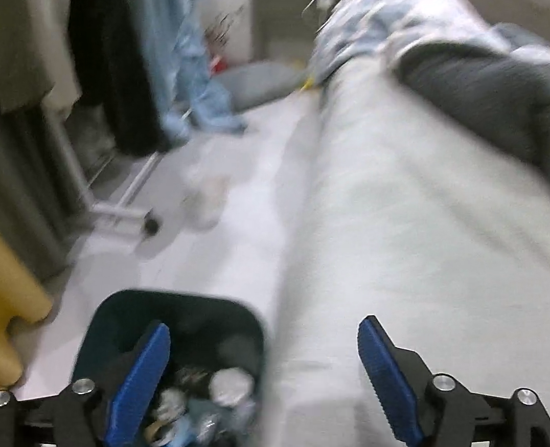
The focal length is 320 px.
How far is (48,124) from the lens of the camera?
549 mm

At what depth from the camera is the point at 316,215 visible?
31.6cm

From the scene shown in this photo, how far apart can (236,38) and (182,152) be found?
0.770 metres

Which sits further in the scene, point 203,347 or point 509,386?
point 203,347

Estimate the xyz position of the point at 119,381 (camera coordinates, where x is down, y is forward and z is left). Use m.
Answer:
(0.043, 0.070, 0.042)

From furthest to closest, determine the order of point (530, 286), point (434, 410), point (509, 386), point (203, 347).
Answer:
point (203, 347), point (530, 286), point (509, 386), point (434, 410)

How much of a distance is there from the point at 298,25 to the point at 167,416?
70.77 inches

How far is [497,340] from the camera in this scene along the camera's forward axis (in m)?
0.173

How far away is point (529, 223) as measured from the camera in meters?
0.252

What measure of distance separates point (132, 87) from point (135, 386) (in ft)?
1.614

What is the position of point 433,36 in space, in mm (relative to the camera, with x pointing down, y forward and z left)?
(-276, 356, -234)

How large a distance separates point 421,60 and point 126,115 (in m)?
0.466

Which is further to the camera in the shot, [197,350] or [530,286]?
[197,350]

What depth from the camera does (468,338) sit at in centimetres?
17.7

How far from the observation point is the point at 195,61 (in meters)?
1.050

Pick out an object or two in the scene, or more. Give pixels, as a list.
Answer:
- clear cup [208,200]

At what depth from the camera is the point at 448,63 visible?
336mm

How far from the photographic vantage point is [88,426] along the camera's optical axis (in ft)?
0.164
